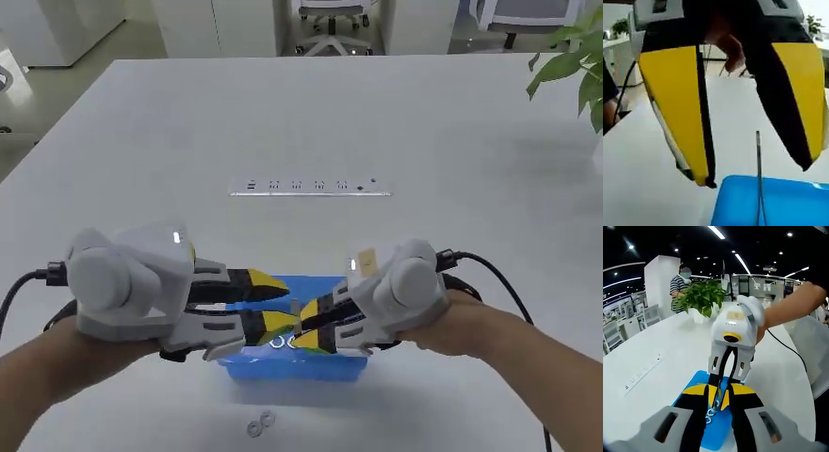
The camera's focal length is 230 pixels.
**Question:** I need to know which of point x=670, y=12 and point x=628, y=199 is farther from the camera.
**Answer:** point x=628, y=199

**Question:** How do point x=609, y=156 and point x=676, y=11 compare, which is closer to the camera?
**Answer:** point x=676, y=11

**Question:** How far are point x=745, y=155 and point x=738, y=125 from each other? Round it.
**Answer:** 9 cm

